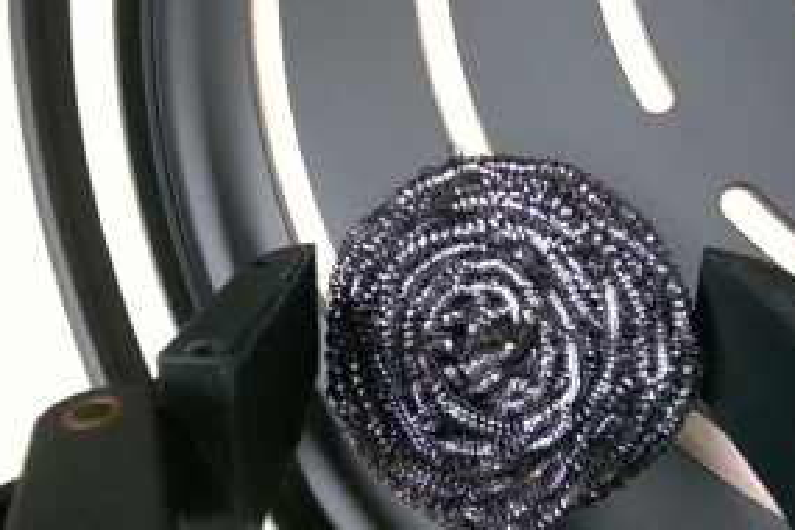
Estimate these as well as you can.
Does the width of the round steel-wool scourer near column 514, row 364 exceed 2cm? Yep
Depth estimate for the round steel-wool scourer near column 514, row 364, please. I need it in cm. Around 7.1cm
